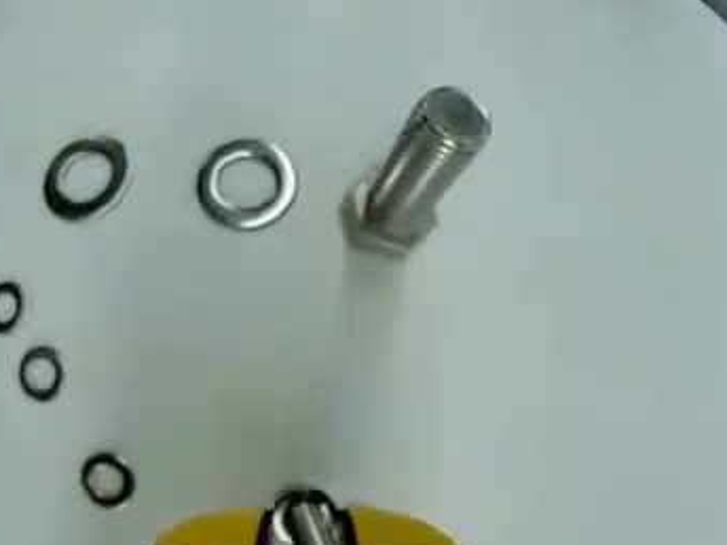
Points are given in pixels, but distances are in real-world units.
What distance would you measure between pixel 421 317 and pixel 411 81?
103 millimetres

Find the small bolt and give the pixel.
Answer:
(315, 529)

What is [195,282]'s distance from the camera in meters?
0.138

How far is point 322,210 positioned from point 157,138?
2.68 inches

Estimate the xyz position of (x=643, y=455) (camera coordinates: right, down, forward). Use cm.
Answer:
(13.1, 7.6, 16.2)

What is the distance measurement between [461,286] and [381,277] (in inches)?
1.19

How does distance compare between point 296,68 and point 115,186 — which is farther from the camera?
point 296,68

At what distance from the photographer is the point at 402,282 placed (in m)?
0.155

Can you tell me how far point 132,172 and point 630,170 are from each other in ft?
0.769

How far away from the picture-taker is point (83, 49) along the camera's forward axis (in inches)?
6.11

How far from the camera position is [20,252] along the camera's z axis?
0.414 ft

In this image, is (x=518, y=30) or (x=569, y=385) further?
(x=518, y=30)

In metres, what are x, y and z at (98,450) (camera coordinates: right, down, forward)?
(-0.083, 0.056, 0.116)

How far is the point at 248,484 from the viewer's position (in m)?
0.125

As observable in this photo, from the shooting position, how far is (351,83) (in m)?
0.176

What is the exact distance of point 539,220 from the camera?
0.582 feet

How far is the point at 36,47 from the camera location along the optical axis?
151 millimetres

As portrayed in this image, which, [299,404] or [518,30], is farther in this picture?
[518,30]
